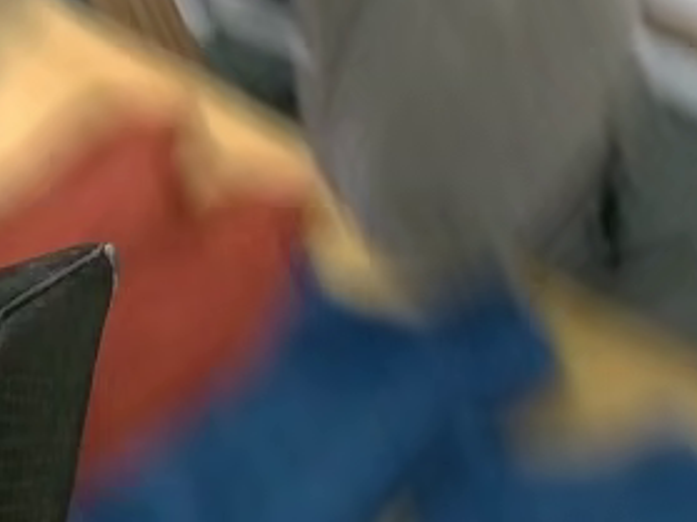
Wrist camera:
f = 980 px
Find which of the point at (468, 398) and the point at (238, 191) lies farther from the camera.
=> the point at (238, 191)
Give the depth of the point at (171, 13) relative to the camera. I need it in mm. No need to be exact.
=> 649 millimetres
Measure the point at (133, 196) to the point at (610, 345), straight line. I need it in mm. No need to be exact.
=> 214 millimetres
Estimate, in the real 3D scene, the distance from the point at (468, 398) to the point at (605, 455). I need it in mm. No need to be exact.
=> 49 millimetres
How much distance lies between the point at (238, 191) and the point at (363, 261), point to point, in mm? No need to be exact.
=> 67 millimetres
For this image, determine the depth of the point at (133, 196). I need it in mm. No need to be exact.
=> 428 millimetres
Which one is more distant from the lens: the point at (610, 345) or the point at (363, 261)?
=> the point at (363, 261)
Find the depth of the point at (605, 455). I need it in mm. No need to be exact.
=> 301 millimetres
